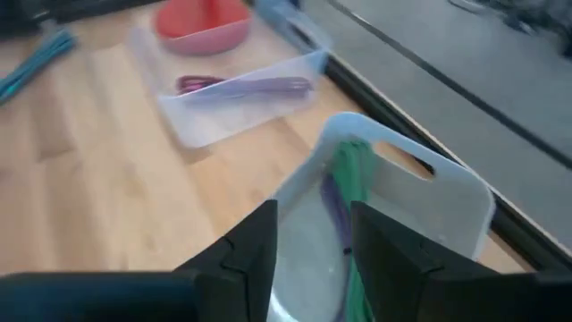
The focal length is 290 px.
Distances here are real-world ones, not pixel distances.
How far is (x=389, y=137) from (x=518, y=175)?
157.0 cm

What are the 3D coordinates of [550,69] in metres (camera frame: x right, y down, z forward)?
(1.806, -0.634, 1.954)

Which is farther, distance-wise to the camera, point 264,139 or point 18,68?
point 18,68

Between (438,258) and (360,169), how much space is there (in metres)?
0.21

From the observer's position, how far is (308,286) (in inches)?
9.39

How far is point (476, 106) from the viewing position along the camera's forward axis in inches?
67.79

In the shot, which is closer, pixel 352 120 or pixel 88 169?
pixel 352 120

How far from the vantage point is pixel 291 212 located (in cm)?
27.7

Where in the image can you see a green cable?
(352, 170)

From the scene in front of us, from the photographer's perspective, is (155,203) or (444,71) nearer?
(155,203)

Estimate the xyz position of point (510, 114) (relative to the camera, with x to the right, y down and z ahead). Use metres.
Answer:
(1.322, -0.279, 1.684)

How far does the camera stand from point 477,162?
146.3 centimetres

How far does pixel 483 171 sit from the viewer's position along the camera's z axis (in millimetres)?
1432

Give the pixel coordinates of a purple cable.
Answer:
(338,210)

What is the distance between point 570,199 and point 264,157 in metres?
1.70

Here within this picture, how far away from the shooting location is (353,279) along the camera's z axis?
224 mm

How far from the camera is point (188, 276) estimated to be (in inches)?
1.37

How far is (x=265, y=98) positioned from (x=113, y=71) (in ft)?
0.81

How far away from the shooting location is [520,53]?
2.07 metres
